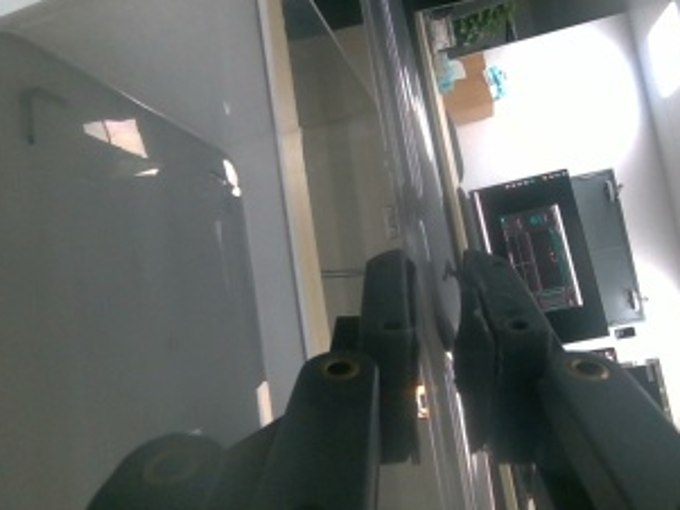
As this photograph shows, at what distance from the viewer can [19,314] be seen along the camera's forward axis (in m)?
0.162

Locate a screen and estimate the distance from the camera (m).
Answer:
(541, 256), 1.653 m

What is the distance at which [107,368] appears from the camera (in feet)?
0.626

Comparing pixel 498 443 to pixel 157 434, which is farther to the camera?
pixel 157 434

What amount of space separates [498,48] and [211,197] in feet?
14.693

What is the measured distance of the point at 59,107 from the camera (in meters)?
0.197

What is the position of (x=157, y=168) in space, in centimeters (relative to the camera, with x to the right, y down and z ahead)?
(-8.6, -4.1, 24.4)

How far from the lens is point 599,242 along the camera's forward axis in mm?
3630

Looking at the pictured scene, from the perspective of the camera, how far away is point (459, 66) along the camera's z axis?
1802 mm

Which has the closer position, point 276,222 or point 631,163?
point 276,222

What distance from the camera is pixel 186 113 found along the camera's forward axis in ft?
0.907

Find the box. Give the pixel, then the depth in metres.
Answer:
[120, 271], 0.208 metres

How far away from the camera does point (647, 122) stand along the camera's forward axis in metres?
3.634

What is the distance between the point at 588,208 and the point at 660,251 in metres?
0.634

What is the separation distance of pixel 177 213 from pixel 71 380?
100mm

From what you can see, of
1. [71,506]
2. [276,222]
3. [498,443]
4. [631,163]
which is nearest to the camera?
[498,443]

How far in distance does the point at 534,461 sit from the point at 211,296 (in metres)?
0.213

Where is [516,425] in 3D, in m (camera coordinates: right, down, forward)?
(0.028, 0.027, 0.075)

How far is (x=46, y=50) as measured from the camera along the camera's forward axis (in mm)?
197
